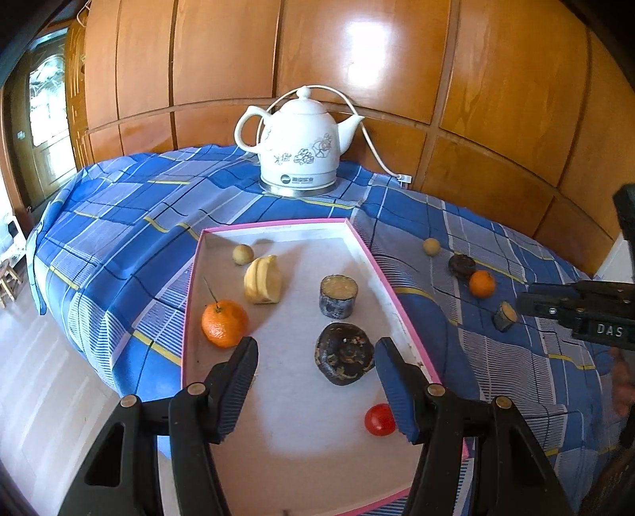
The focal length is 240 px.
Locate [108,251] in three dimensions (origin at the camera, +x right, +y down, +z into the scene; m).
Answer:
(-0.296, -0.037, 0.255)

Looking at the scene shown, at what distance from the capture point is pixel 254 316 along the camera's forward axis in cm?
22.4

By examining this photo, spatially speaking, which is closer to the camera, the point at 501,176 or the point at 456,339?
the point at 456,339

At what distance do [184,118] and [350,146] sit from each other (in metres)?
0.53

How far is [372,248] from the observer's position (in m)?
0.29

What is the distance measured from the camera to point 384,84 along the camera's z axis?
390 mm

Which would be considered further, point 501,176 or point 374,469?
point 501,176

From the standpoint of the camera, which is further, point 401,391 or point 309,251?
point 309,251

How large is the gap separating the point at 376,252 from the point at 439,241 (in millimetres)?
152

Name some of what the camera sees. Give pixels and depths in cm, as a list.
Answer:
- pink-rimmed tray (359, 242): 27.8 cm

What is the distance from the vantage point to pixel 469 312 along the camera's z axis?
10.19 inches

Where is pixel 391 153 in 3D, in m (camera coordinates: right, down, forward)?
(0.178, -0.286, 0.495)

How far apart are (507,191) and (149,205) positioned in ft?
2.62

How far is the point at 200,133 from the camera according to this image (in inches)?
23.31

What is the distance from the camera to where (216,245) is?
11.10 inches

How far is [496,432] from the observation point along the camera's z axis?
4.7 cm

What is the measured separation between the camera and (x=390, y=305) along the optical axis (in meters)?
0.23

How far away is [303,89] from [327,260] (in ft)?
1.00
